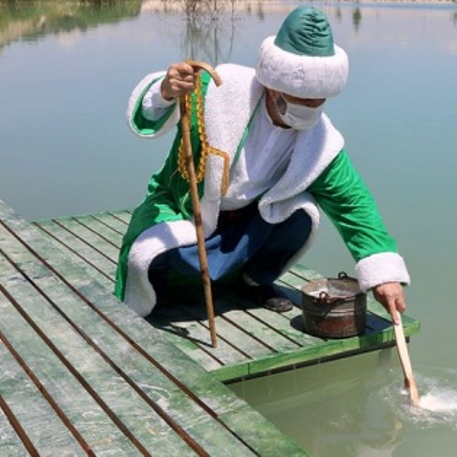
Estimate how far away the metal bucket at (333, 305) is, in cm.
288.9
